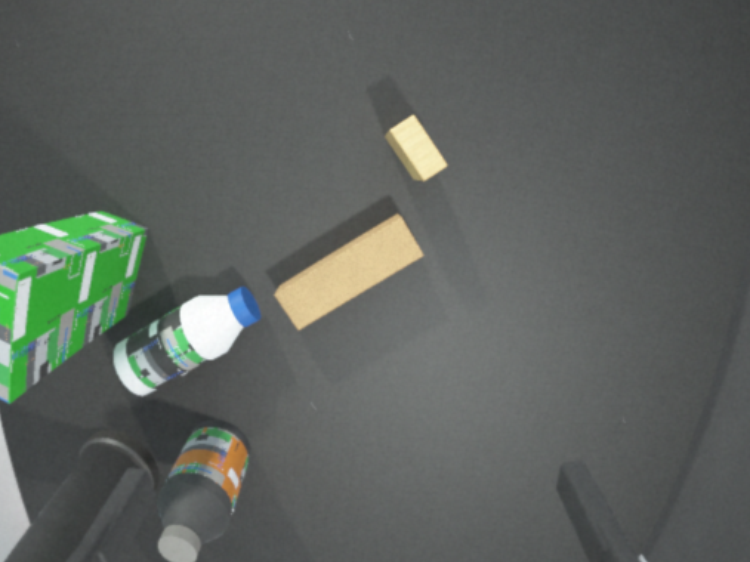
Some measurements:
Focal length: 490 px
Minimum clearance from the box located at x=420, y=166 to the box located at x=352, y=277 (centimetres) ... 3
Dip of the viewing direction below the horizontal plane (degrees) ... 77
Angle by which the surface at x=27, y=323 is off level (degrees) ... 90
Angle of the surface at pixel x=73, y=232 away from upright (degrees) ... 0
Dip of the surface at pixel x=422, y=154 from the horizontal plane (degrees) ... 0
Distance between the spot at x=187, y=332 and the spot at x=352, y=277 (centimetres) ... 14
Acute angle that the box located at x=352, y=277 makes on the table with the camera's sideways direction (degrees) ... 31
